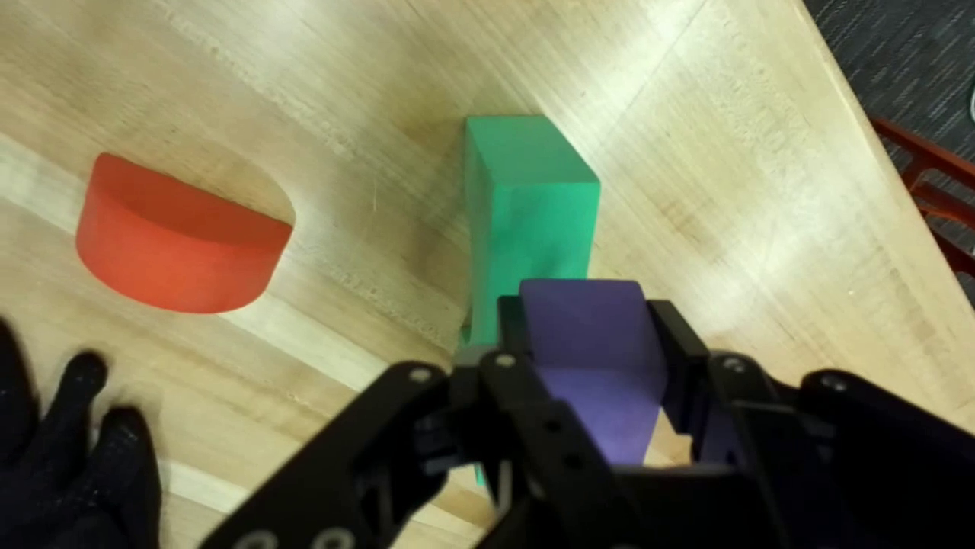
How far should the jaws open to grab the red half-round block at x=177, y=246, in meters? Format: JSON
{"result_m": 0.052}
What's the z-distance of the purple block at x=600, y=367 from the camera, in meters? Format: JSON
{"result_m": 0.145}
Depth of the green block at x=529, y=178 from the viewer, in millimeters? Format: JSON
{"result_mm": 185}
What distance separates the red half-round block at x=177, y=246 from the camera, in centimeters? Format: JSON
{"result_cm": 21.6}
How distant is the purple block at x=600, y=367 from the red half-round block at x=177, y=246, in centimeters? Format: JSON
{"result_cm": 16.9}
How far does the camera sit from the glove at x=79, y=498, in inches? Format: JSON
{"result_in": 11.2}
